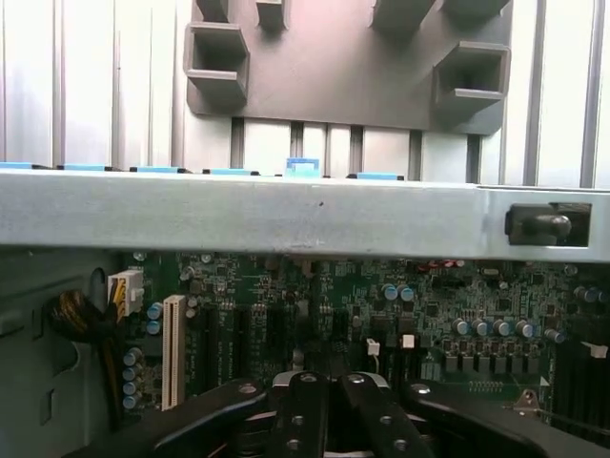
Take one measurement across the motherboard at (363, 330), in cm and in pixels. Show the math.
Physical span ≈ 28.0 cm
Edges: (125, 335), (566, 326)
Span in pixels = sqrt((566 - 125)^2 + (335 - 326)^2) = 441 px
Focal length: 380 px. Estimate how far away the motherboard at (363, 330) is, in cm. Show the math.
Distance from the camera = focal length * physical span / span in pixels = 380 * 28.0 / 441 = 24.1 cm
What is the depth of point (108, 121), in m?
0.251
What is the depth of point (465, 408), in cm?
9.0
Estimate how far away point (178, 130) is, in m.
0.252
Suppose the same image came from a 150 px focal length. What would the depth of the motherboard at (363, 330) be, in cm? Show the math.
Distance from the camera = focal length * physical span / span in pixels = 150 * 28.0 / 441 = 9.5 cm
